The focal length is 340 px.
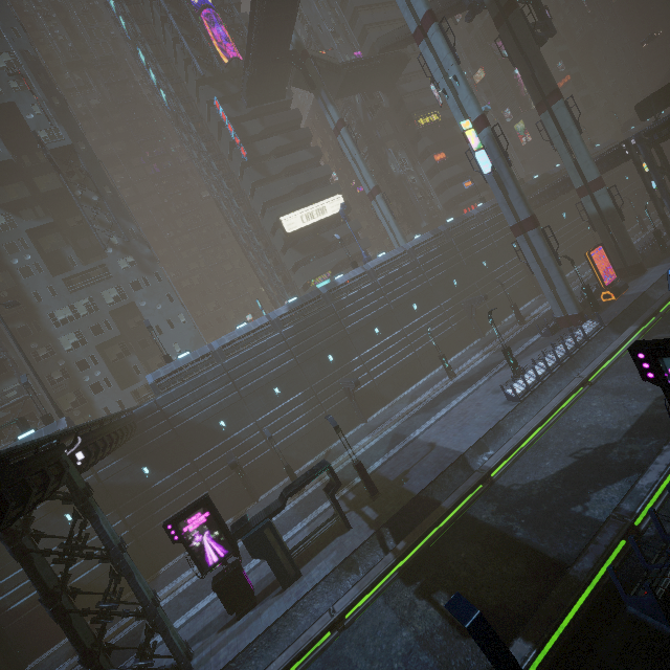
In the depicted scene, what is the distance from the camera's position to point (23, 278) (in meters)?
37.3

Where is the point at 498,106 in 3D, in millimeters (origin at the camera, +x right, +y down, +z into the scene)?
(33042, -46133, 67562)

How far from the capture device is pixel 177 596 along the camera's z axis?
70.5 feet

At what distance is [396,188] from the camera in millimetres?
54219

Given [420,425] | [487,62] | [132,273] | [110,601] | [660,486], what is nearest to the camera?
[660,486]

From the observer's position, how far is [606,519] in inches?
481

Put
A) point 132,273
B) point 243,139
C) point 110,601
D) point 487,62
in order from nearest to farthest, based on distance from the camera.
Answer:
point 110,601, point 132,273, point 243,139, point 487,62

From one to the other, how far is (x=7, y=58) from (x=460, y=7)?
49.5m

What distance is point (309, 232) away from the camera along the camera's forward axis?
47625 mm

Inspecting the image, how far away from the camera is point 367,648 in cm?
1311

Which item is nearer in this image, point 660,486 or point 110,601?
point 660,486

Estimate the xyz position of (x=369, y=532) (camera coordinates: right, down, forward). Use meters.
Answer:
(1.80, 10.43, 17.70)

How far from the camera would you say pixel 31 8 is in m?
62.8

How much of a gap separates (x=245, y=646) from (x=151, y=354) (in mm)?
37850

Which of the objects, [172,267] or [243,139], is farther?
[172,267]

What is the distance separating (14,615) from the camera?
23.1m

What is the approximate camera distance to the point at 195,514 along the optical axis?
16.7 m

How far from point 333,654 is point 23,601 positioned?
24.4 meters

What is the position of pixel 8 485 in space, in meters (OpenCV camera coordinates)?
(-10.65, 4.91, 10.95)

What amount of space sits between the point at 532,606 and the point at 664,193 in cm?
4147

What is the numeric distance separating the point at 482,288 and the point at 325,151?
44.3 m

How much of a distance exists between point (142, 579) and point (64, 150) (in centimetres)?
4523

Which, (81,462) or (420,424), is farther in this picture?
(420,424)
